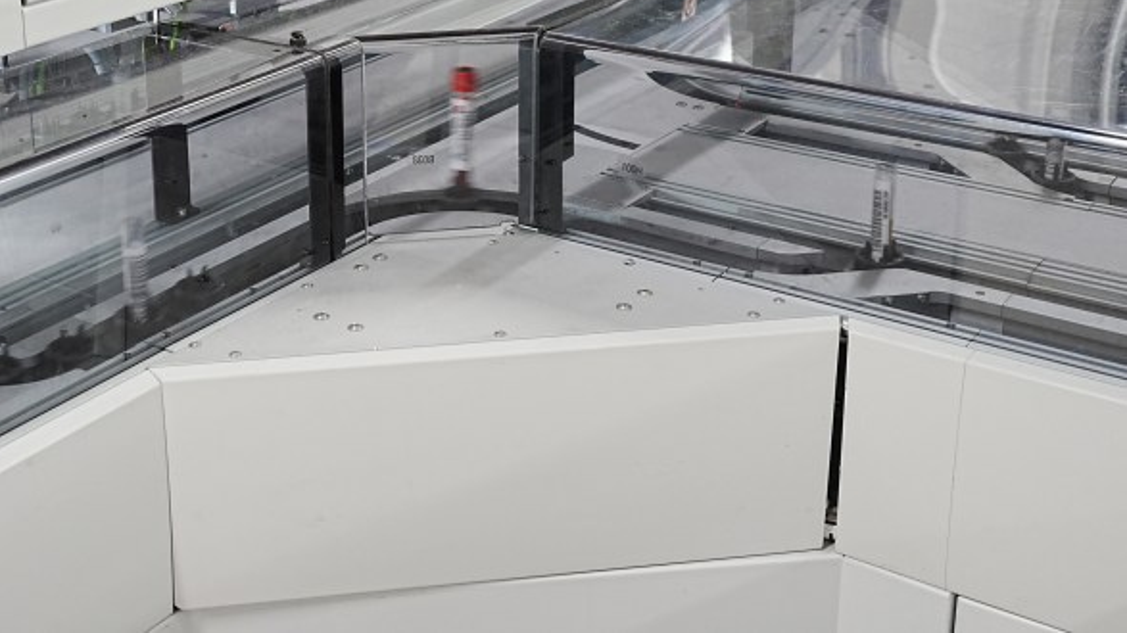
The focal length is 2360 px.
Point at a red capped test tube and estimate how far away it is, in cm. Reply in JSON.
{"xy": [463, 125], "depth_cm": 171.7}
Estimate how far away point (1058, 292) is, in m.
1.539
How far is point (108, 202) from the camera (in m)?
1.517
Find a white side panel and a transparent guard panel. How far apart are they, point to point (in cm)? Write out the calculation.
White side panel: at (498, 463), depth ≈ 155.1 cm
Transparent guard panel: at (52, 279), depth ≈ 149.6 cm
Offset across the image ≈ 31.2 cm
Depth offset = 155.1 - 149.6 = 5.5 cm
Distance = √(offset across the image² + depth offset²) = √(31.2² + 5.5²) = 31.7 cm
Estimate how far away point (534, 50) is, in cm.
170.0
